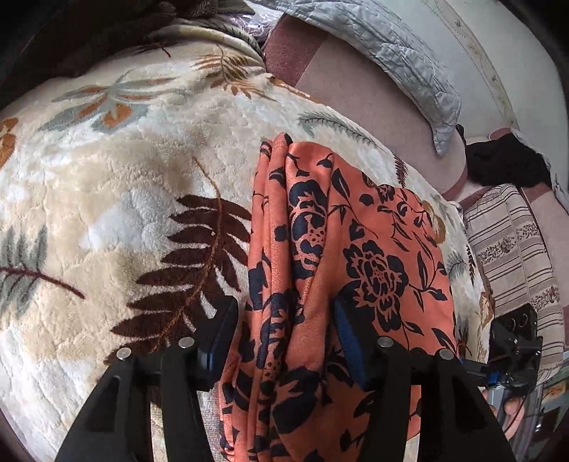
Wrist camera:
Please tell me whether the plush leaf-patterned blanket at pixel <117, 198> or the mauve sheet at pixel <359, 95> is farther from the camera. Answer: mauve sheet
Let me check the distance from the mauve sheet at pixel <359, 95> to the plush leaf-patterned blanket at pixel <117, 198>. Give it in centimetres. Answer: 50.0
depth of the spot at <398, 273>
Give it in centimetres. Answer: 15.5
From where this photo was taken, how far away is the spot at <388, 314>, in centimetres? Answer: 13.3
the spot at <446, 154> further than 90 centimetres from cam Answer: no
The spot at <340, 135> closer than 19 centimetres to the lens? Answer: no
